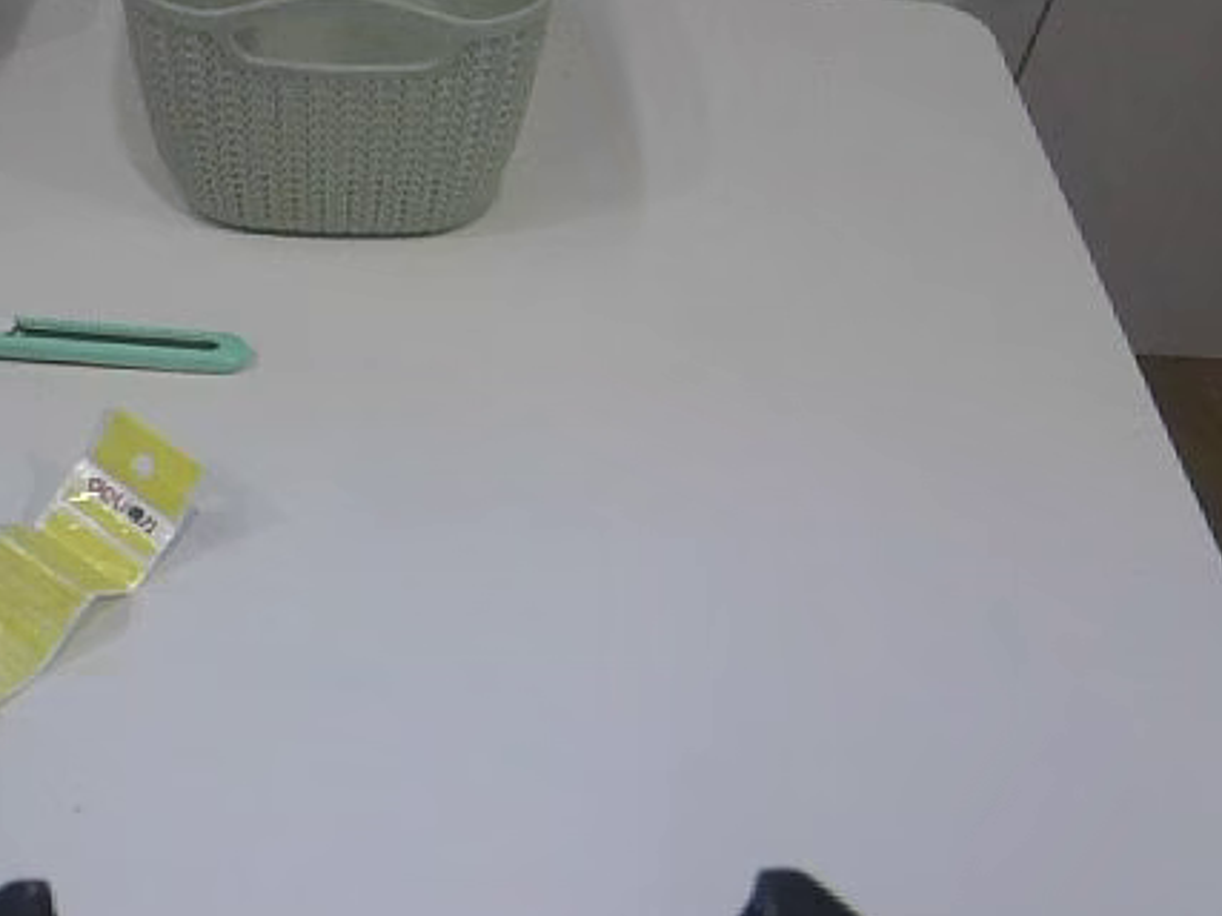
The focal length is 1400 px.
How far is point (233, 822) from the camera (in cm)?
38.0
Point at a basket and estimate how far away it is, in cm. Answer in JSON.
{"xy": [316, 110], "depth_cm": 47.7}
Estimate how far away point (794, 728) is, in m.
0.410
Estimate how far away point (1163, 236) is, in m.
1.507
